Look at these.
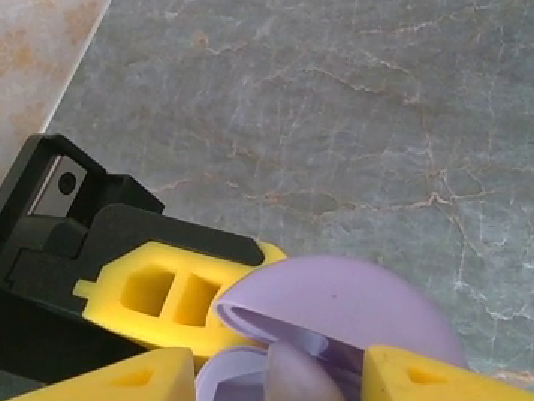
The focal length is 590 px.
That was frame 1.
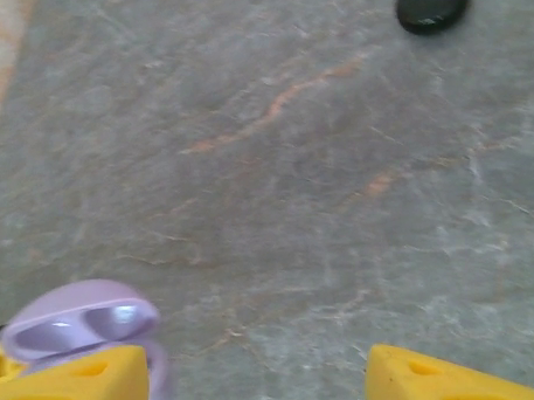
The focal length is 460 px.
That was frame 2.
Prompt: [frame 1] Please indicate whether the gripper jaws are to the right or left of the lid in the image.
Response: left

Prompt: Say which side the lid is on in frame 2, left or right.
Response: left

